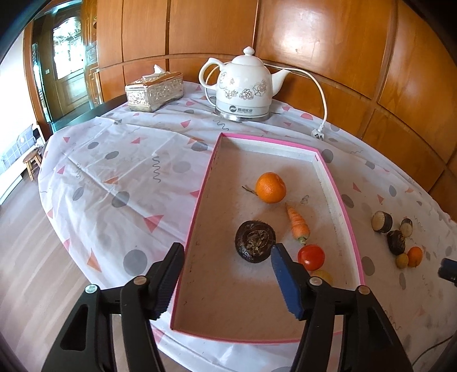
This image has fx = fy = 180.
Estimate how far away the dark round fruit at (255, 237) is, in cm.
18.4
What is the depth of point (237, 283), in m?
0.160
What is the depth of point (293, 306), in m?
0.066
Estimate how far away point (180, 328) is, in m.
0.118
